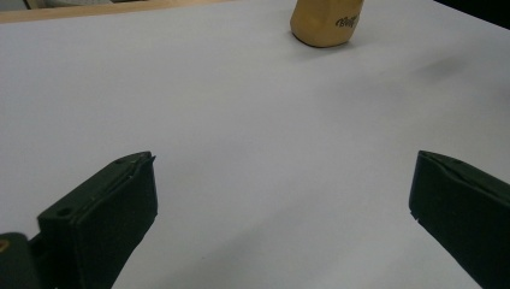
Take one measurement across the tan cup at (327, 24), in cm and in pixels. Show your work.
Actual span ≈ 8.1 cm
Edges: (290, 24), (356, 24)
Apparent span = 356 − 290 = 66 px
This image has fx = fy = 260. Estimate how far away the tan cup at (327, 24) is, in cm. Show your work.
Distance = focal length × actual span / apparent span = 260 × 8.1 / 66 = 31.9 cm
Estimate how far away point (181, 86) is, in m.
0.242
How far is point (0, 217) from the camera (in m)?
0.141
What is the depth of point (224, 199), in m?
0.164
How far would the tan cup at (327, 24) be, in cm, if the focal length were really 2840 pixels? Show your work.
Distance = focal length × actual span / apparent span = 2840 × 8.1 / 66 = 348.5 cm
